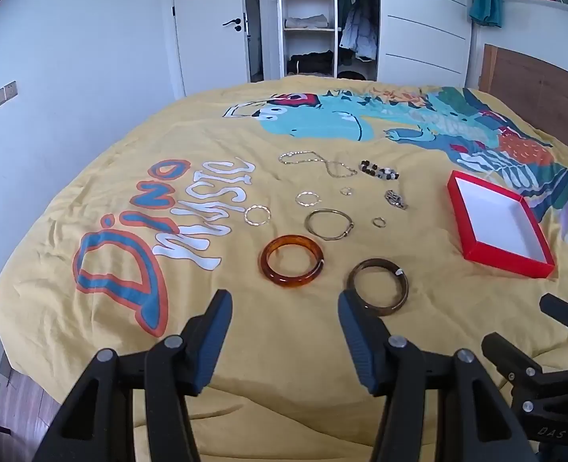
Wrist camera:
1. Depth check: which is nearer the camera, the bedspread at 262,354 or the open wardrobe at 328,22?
bedspread
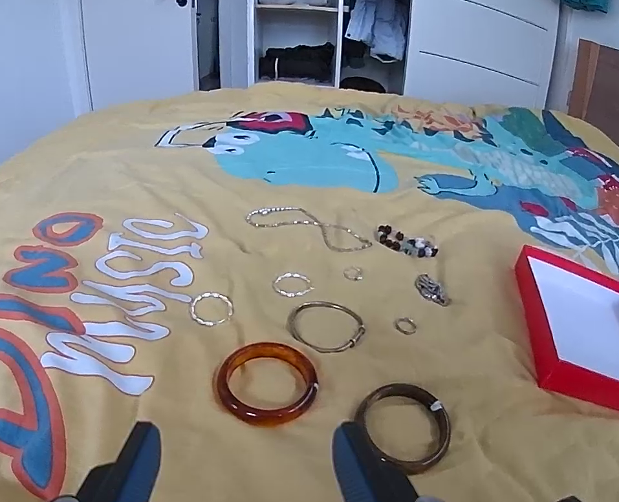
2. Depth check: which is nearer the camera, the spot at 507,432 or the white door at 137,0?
spot at 507,432
